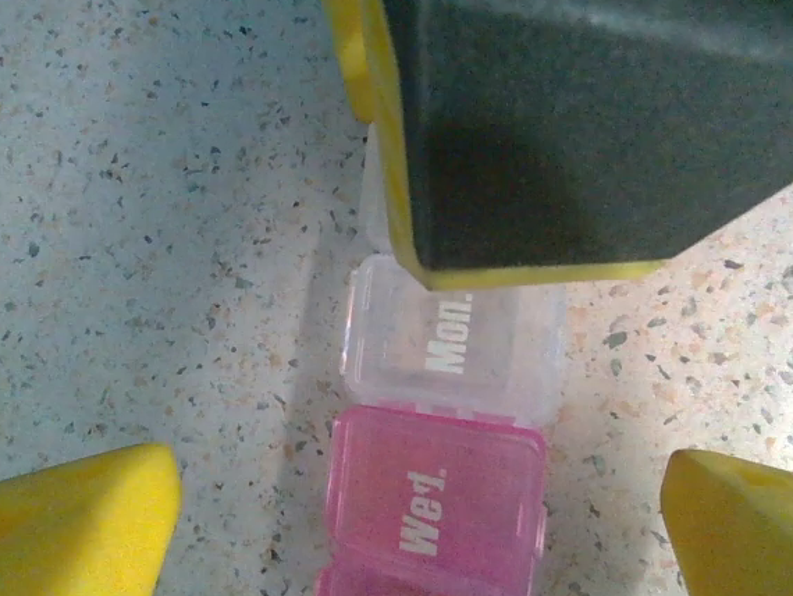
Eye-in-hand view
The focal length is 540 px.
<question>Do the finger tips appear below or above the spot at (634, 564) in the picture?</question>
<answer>above</answer>
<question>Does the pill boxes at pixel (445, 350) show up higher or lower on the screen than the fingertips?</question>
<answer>higher</answer>
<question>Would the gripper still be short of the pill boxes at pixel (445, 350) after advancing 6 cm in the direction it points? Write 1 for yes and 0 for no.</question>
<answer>0</answer>
